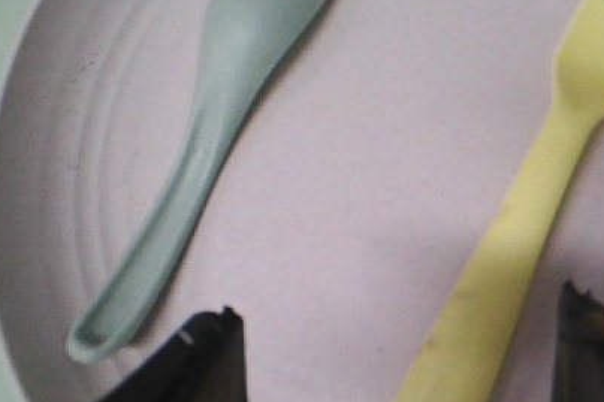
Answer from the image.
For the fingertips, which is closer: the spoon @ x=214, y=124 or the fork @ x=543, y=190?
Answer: the fork
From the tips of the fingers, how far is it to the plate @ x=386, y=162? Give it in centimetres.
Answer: approximately 10 centimeters
